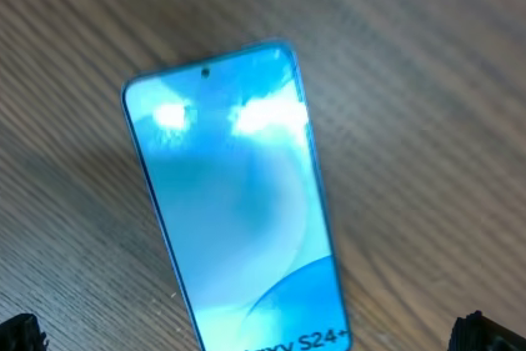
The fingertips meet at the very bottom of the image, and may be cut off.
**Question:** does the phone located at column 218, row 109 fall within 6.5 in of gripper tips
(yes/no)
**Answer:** yes

